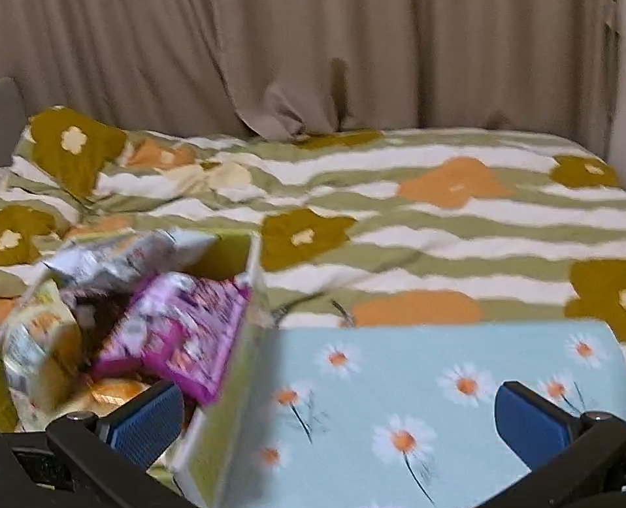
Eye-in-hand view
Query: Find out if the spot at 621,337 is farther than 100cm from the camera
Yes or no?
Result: no
